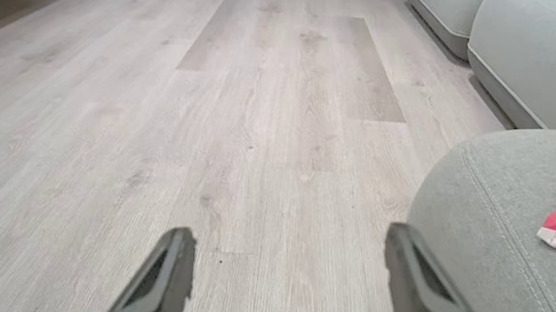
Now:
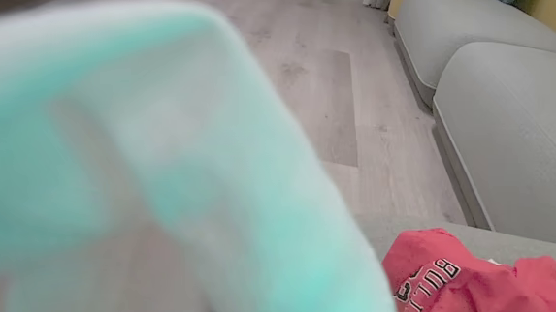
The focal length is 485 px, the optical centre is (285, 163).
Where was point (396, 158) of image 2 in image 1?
[443, 109]
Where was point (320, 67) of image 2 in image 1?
[339, 33]
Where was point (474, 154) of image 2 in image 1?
[536, 88]
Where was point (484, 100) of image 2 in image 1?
[537, 31]
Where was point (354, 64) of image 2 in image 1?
[373, 27]
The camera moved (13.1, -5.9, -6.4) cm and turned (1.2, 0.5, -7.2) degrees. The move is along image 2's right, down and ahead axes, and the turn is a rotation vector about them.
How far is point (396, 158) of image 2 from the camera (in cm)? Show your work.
Same point in image 1: (443, 109)
Lens distortion: small
Without the rotation = (443, 109) rotated by (-1.2, -0.5, 7.2) degrees = (443, 139)
Parallax in x = 443 - 396 = 47 px
Pixels from centre = 443 - 285 = 158 px
Depth = (focal length * move right - pixels from centre * move ahead) / parallax = (485 * 13.1 - 158 * (-6.4)) / 47 = (6353.5 - (-1011.2)) / 47 = 7364.7 / 47 = 156.7 cm
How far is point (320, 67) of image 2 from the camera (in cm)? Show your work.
Same point in image 1: (339, 33)
Lens distortion: small
Without the rotation = (339, 33) rotated by (-1.2, -0.5, 7.2) degrees = (350, 51)
Parallax in x = 350 - 320 = 30 px
Pixels from centre = 350 - 285 = 65 px
Depth = (focal length * move right - pixels from centre * move ahead) / parallax = (485 * 13.1 - 65 * (-6.4)) / 30 = (6353.5 - (-416)) / 30 = 6769.5 / 30 = 225.7 cm
